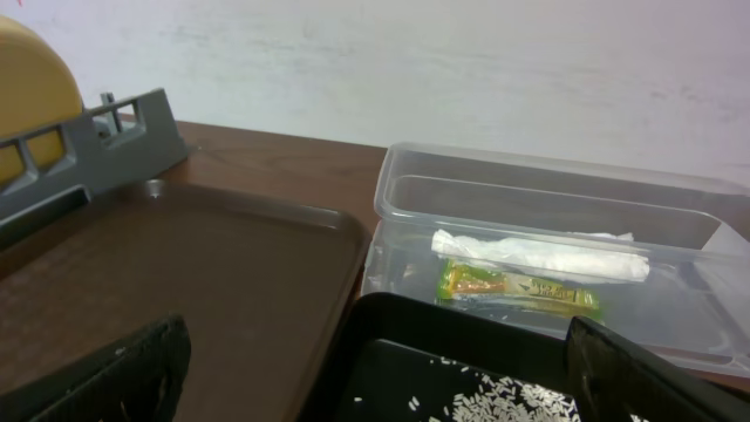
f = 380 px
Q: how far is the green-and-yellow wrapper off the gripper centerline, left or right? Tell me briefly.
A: Looks like 13.3 cm to the right.
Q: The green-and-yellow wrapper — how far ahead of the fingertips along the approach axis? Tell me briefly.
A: Around 18.4 cm to go.
